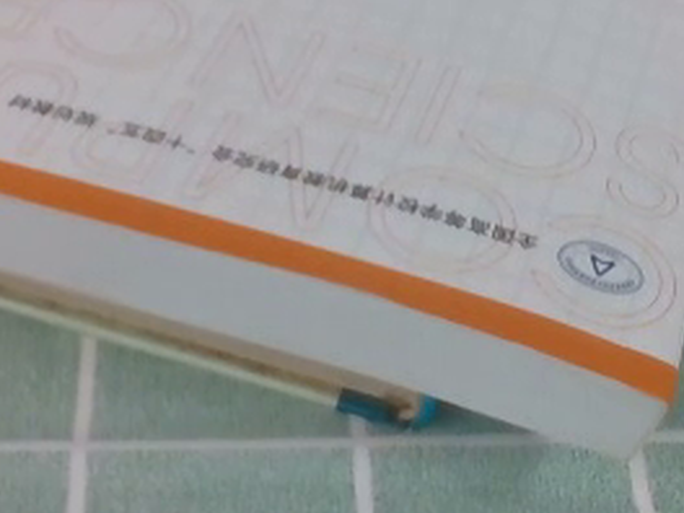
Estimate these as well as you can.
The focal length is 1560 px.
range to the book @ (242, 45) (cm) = 29.6
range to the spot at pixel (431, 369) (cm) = 25.6
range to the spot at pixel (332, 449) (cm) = 27.7
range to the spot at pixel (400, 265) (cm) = 25.6
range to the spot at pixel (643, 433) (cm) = 25.1
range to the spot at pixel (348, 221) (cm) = 26.2
